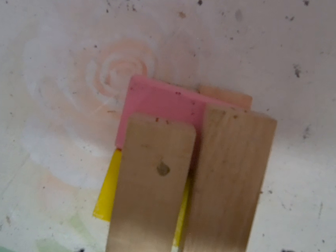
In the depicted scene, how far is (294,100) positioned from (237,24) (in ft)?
0.154

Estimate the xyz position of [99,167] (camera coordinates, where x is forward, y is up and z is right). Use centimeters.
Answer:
(14.3, -2.1, -3.6)

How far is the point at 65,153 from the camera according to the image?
0.465 ft

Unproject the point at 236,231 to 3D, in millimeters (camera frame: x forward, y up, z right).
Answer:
(101, -38, 27)

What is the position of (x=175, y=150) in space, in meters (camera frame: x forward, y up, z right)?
(0.096, -0.008, 0.003)

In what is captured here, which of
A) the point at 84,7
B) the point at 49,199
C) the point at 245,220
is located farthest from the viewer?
the point at 49,199

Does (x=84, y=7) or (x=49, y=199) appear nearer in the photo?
(x=84, y=7)

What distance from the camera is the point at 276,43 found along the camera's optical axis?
0.414ft

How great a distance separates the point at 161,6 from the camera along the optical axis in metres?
0.125

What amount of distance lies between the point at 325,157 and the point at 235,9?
8.7 centimetres

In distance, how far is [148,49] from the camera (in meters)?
0.129

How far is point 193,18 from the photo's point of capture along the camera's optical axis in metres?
0.125

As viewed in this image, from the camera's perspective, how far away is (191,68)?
5.13 inches

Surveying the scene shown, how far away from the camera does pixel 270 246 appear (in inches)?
5.90

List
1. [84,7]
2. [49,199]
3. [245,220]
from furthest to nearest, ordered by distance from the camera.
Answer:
[49,199] > [84,7] > [245,220]

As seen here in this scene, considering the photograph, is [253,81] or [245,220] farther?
[253,81]

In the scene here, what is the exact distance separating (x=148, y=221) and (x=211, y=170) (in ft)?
0.099

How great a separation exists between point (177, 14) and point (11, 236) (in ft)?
0.471

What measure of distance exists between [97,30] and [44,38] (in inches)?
1.00

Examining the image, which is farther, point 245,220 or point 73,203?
point 73,203

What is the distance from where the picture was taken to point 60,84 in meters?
0.134

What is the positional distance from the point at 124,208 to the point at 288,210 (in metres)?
0.096

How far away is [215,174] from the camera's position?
0.097 metres
